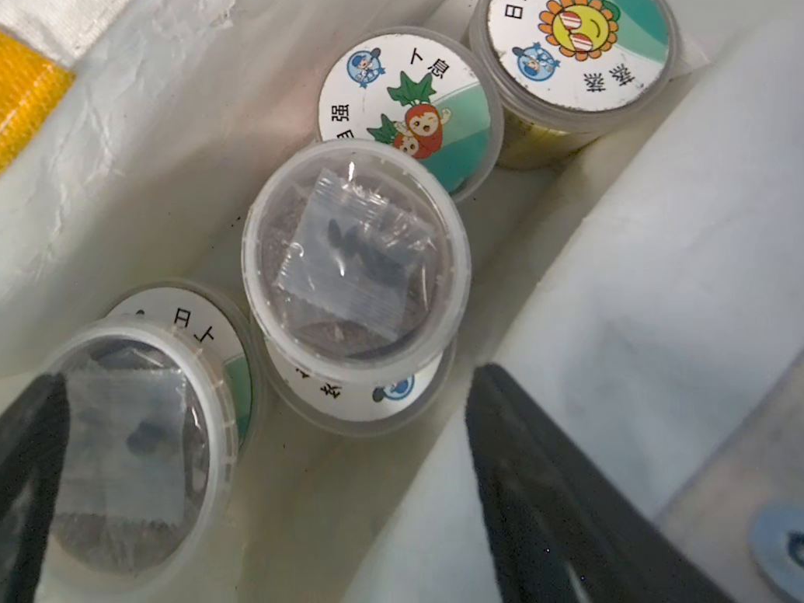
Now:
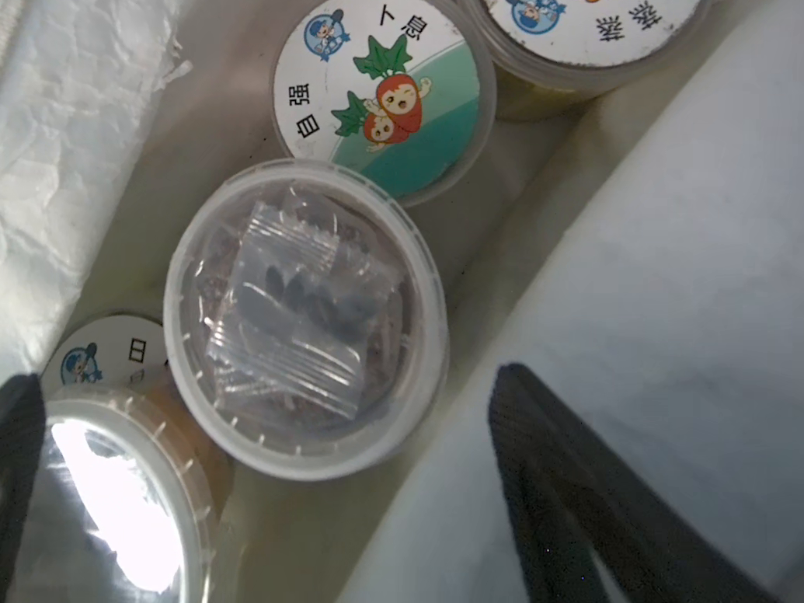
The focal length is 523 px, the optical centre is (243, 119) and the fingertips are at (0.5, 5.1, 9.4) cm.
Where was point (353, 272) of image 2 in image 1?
[399, 227]
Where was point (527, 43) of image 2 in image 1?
[529, 87]
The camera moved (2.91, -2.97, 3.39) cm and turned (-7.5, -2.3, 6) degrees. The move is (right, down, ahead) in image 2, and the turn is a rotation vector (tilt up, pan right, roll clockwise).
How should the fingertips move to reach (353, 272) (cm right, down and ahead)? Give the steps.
Match in image 1: (399, 227)
Lens distortion: small
Corrected for the turn = (399, 227) rotated by (7.5, 2.3, -6) degrees = (426, 140)
Disparity in y = 140 - 272 = -132 px
Pixels from centre = 140 - 119 = 21 px
Depth = (focal length × move down - pixels from centre × move ahead) / disparity = (523 × (-2.97) - 21 × 3.39) / (-132) = (-1553.31 - 71.19) / (-132) = -1624.5 / (-132) = 12.3 cm
Right of the camera ≈ 2.6 cm
Down from the camera ≈ 3.4 cm
Offset = (right, down, depth) - fingertips = (2.6, 3.4, 12.3) - (0.5, 5.1, 9.4) = (2.1, -1.7, 2.9) cm
Between the fingers? no
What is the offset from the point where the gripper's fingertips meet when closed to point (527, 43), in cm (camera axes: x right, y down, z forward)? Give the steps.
Match in image 1: (529, 87)
Lens distortion: small
Corrected for the turn = (529, 87) rotated by (7.5, 2.3, -6) degrees = (554, -17)
Disparity in y = -17 - 43 = -60 px
Pixels from centre = -17 - 119 = -136 px
Depth = (focal length × move down - pixels from centre × move ahead) / disparity = (523 × (-2.97) - (-136) × 3.39) / (-60) = (-1553.31 - (-461.04)) / (-60) = -1092.27 / (-60) = 18.2 cm
Right of the camera ≈ 9.9 cm
Down from the camera ≈ -2.4 cm
Offset = (right, down, depth) - fingertips = (9.9, -2.4, 18.2) - (0.5, 5.1, 9.4) = (9.4, -7.5, 8.8) cm
Between the fingers? no
